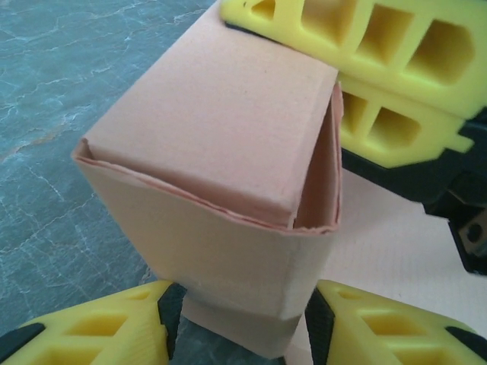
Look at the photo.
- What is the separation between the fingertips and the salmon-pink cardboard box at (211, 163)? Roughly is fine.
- approx. 6 centimeters
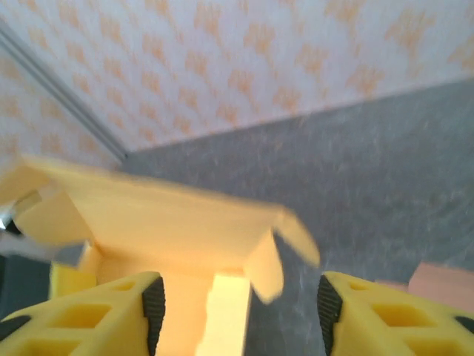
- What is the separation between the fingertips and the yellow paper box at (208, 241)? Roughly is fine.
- approx. 14 centimeters
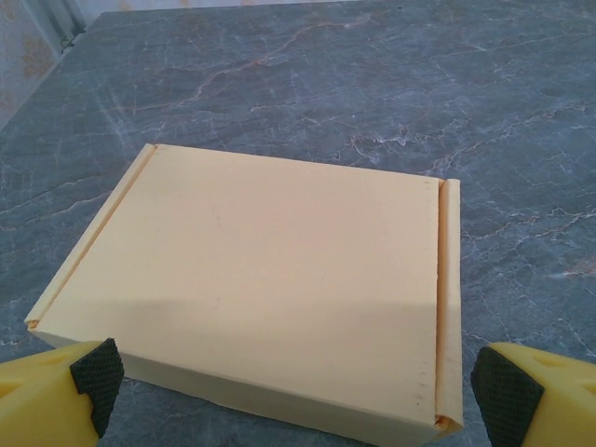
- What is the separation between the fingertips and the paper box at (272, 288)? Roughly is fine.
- approx. 4 centimeters
